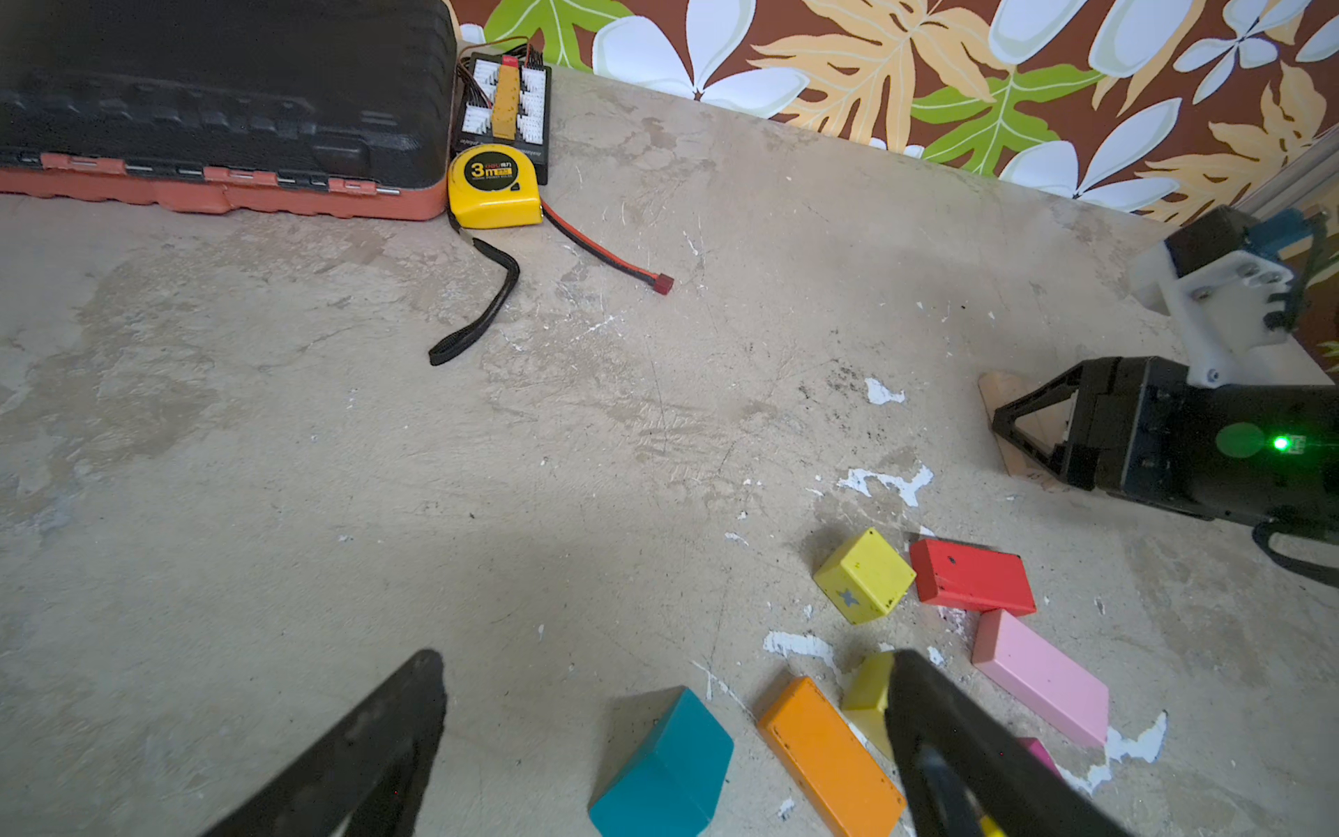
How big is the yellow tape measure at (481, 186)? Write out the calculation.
True size ≈ 5.7 cm
Edges: (447, 190), (537, 181)
Apparent size = √((537 - 447)² + (190 - 181)²) = 90 px
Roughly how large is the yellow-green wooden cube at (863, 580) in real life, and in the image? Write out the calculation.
True size ≈ 3.9 cm
Edges: (836, 606), (895, 551)
Apparent size = √((895 - 836)² + (606 - 551)²) = 81 px
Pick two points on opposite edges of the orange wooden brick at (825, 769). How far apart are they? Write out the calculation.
True size ≈ 3.0 cm
Edges: (802, 787), (860, 743)
Apparent size = √((860 - 802)² + (787 - 743)²) = 73 px
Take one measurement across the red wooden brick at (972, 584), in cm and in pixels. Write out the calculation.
True size ≈ 3.3 cm
Edges: (968, 610), (978, 548)
Apparent size = √((978 - 968)² + (610 - 548)²) = 63 px
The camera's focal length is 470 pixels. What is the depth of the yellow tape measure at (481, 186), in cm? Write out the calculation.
Distance = focal length · true size / apparent size = 470 · 5.7 / 90 = 29.8 cm
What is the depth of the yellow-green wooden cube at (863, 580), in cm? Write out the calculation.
Distance = focal length · true size / apparent size = 470 · 3.9 / 81 = 22.6 cm
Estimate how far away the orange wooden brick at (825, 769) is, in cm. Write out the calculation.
Distance = focal length · true size / apparent size = 470 · 3.0 / 73 = 19.3 cm
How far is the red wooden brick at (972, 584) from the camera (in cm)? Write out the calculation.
Distance = focal length · true size / apparent size = 470 · 3.3 / 63 = 24.6 cm
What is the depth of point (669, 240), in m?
0.36
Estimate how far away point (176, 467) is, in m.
0.21
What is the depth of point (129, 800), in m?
0.16
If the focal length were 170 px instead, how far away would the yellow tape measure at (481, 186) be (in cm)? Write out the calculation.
Distance = focal length · true size / apparent size = 170 · 5.7 / 90 = 10.8 cm
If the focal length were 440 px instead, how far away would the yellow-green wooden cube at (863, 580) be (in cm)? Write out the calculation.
Distance = focal length · true size / apparent size = 440 · 3.9 / 81 = 21.2 cm
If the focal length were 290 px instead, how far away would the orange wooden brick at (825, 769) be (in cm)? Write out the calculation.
Distance = focal length · true size / apparent size = 290 · 3.0 / 73 = 11.9 cm
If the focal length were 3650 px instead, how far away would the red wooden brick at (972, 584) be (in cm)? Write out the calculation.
Distance = focal length · true size / apparent size = 3650 · 3.3 / 63 = 191.2 cm
